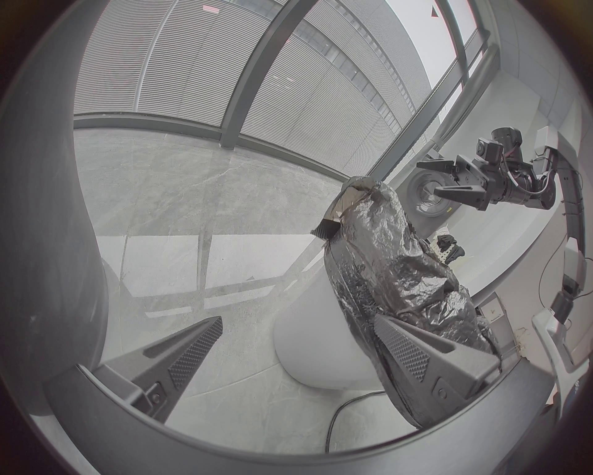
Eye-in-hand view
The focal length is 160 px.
Depth to the point at column 410, row 215, please. Answer in millimeters. 1398 millimetres or so.
In this picture, how far from the camera is the point at column 390, row 104 (millimeters)? It's 957 millimetres away.
Estimate the distance between the camera and the point at column 372, row 213. Answer in millimeters. It's 137 millimetres away.
Could you check which is nearer to the camera, the point at column 173, row 230 or the point at column 285, row 189? The point at column 173, row 230 is the nearer one.
what is distance of the point at column 408, row 166 to the camera
Answer in millimeters. Depth: 1476 millimetres.
Please give distance of the point at column 286, row 287 from the point at column 390, row 104. Answer in millimeters. Around 1575 millimetres.
the depth at the point at column 286, row 287 (millimeters)? 342 millimetres from the camera.
